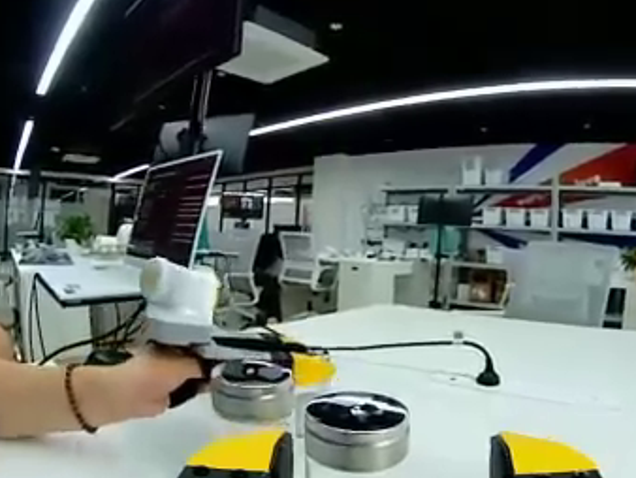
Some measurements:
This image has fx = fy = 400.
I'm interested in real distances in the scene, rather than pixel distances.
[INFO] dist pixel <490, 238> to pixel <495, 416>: 503 centimeters
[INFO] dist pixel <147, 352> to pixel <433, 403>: 35 centimeters
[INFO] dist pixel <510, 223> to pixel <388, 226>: 168 centimeters
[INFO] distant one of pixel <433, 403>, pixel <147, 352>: pixel <433, 403>
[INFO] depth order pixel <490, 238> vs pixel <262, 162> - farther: pixel <262, 162>
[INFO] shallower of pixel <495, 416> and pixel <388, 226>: pixel <495, 416>
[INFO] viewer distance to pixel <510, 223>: 479 centimeters
